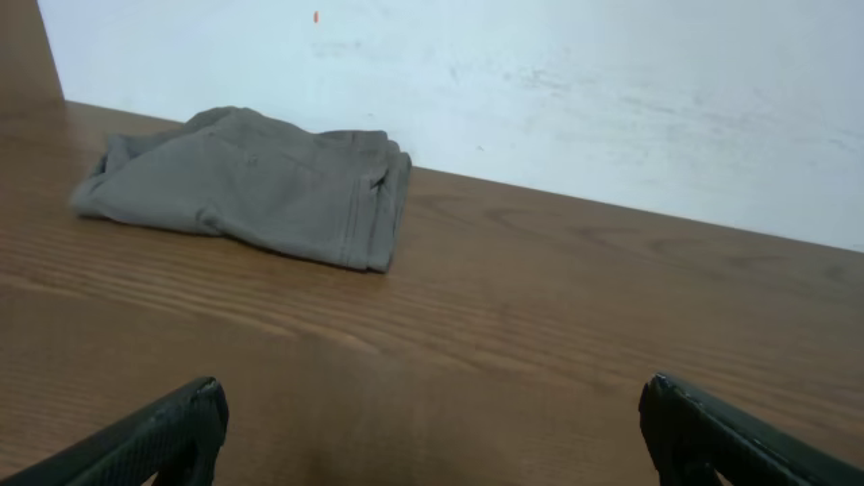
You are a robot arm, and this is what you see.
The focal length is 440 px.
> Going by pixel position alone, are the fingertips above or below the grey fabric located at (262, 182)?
In the camera image, the fingertips are below the grey fabric located at (262, 182).
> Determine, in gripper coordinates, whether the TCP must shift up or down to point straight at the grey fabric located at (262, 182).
Move the gripper down.
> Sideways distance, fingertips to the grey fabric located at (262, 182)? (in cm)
Roughly 17.1 centimeters left.
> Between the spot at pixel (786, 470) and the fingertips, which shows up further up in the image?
The fingertips are further up in the image.
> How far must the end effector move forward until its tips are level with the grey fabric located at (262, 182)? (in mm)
The grey fabric located at (262, 182): 343 millimeters.
